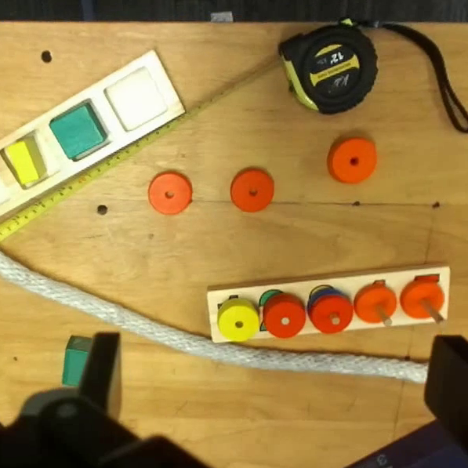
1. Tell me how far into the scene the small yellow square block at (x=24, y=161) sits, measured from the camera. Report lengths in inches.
18 inches
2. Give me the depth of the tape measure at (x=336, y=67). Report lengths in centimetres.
42 centimetres
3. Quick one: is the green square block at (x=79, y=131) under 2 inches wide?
yep
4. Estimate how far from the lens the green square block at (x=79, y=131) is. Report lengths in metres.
0.46 metres
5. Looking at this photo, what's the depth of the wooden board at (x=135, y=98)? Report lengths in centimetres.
46 centimetres
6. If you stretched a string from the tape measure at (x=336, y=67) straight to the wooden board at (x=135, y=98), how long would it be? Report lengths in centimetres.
16 centimetres
